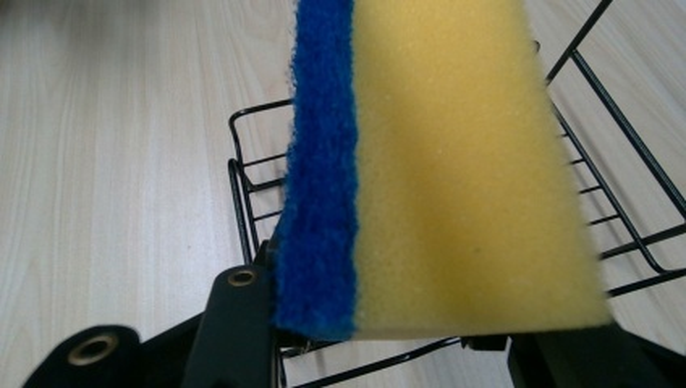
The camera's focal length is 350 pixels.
1. I want to know how far the spot at pixel <143, 324> is from the camera. Report lengths in m. Reply in plain English.
The range from the camera to the spot at pixel <143, 324> is 0.208 m.
2. Along the viewing direction, how far away is the sponge located at <453, 180> (m)? Reply in plain English.
Seen from the camera, the sponge located at <453, 180> lies at a depth of 0.064 m.
